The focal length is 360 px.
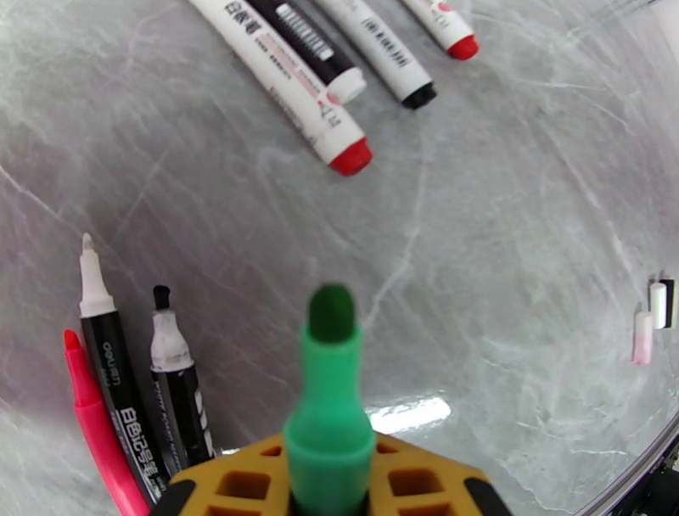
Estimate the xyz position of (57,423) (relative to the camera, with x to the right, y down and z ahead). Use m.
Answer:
(-0.112, 0.063, 0.098)

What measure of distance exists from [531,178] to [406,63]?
81 mm

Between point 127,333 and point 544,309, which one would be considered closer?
point 127,333

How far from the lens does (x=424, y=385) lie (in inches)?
5.18

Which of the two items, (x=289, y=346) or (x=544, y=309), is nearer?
(x=289, y=346)

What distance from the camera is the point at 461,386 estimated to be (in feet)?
0.445

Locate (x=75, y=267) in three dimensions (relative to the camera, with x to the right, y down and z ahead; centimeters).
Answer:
(-9.2, 0.0, 10.2)

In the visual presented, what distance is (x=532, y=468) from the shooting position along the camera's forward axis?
15.0 cm

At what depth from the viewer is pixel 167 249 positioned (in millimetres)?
110

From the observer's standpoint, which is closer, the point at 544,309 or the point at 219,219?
the point at 219,219

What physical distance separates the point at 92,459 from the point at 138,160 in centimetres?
12.0

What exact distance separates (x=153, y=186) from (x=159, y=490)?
10.8 cm

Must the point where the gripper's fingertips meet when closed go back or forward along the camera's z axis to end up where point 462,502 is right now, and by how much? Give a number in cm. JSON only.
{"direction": "back", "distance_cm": 3.7}

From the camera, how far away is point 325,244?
0.400 ft

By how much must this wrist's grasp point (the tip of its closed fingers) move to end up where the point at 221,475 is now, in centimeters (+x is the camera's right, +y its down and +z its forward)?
(-2.7, -0.3, -2.5)

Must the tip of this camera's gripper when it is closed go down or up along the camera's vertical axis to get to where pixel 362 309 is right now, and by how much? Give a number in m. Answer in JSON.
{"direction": "up", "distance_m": 0.034}

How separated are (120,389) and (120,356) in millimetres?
11

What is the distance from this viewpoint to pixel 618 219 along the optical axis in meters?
0.163

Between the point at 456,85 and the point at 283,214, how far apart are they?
0.315ft

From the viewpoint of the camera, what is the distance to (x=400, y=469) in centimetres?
6.8

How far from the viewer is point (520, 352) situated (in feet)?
0.468

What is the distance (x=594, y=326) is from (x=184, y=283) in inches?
8.12

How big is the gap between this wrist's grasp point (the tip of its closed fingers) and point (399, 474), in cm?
2.6

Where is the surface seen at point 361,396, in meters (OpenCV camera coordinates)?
(0.011, 0.048, 0.126)

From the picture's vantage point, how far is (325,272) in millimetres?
122
